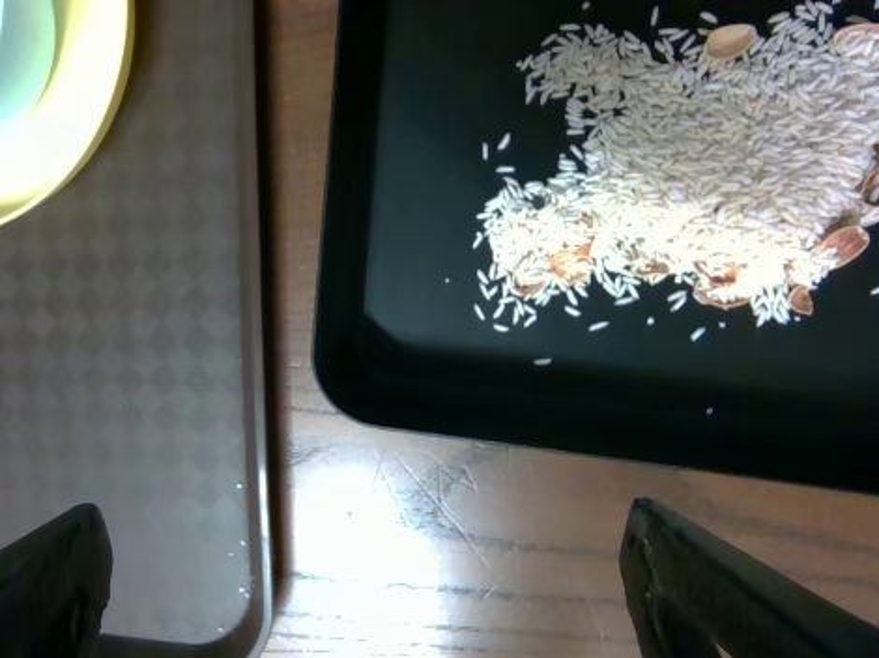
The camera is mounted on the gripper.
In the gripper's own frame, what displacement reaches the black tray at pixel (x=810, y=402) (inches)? 6.7 in right, 1.8 in down, 4.8 in forward.
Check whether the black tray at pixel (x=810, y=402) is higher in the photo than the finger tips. Yes.
